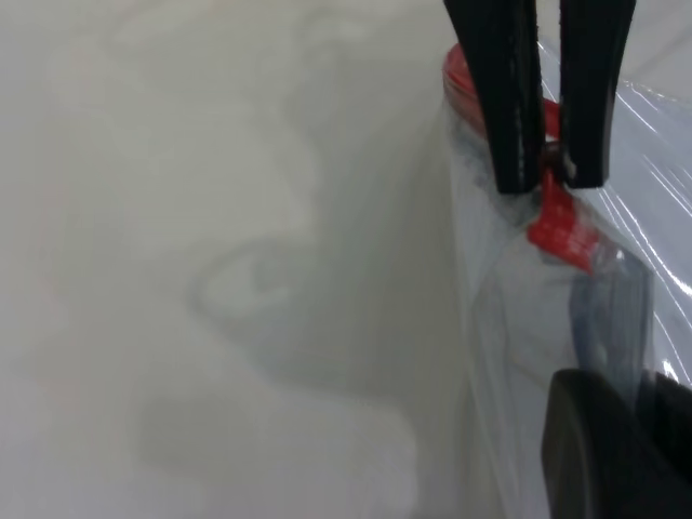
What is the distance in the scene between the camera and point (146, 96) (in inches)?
14.92

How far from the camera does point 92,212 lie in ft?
1.112

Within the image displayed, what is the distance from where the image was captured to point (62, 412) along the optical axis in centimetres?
28.5

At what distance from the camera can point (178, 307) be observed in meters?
0.308

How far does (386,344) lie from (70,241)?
0.166 m

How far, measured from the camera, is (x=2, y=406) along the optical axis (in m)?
0.287

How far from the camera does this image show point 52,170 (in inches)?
13.97

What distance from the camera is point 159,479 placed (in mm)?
268

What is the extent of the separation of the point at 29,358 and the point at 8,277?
0.155ft

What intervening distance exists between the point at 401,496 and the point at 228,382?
0.087m

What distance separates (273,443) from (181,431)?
0.129ft

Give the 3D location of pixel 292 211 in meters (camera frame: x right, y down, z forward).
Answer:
(-0.031, -0.028, 0.332)

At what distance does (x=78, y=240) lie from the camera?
0.330 m

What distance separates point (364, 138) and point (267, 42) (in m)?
0.095

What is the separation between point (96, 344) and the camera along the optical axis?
0.987ft

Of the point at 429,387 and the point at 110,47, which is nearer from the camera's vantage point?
the point at 429,387

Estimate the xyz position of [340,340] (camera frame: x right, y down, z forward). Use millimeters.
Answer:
(-6, 32, 294)

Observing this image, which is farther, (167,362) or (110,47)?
(110,47)

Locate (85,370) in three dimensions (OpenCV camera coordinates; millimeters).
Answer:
(-118, 45, 294)

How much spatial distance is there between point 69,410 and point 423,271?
166 mm
